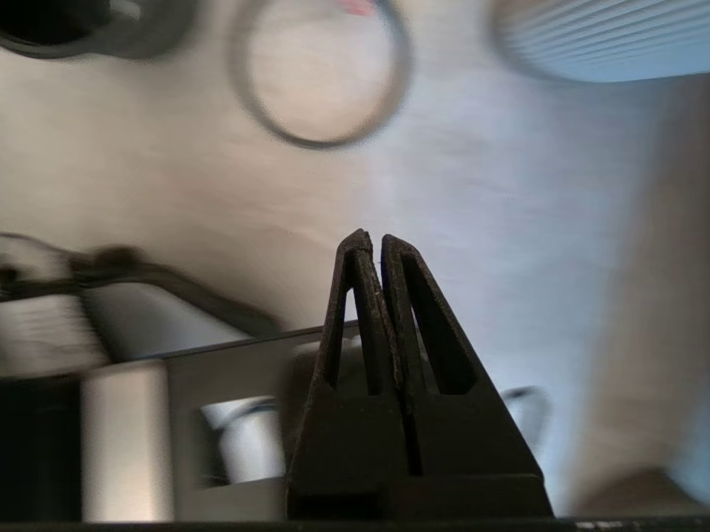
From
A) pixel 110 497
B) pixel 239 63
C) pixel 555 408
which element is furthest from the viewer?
pixel 555 408

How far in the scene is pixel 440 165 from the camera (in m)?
0.774

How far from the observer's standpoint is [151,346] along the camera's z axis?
564 mm

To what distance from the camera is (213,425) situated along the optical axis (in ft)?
1.223

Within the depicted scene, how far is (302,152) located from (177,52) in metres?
0.227

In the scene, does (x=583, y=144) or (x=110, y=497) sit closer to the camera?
(x=110, y=497)

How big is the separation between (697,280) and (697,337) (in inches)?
4.69

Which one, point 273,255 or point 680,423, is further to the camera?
point 680,423

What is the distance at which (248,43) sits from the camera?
69.0 centimetres

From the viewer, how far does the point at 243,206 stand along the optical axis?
0.767 meters

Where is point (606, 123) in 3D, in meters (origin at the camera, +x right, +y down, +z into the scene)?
(0.402, -0.229, 0.773)

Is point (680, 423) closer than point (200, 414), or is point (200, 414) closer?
point (200, 414)

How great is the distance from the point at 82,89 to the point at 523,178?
0.694m

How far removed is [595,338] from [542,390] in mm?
139

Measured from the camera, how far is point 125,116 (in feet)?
2.317

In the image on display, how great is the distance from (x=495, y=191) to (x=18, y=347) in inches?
27.80

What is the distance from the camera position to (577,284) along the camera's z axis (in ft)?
2.826

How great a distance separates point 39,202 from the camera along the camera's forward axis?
0.736m

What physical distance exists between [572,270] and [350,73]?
1.667ft

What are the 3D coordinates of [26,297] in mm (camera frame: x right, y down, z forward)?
(-377, 36, 535)

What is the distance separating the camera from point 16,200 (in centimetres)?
73.2

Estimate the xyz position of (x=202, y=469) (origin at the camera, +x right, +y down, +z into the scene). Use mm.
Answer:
(-119, 158, 367)

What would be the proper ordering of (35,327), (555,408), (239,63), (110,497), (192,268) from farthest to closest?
(555,408), (192,268), (239,63), (35,327), (110,497)
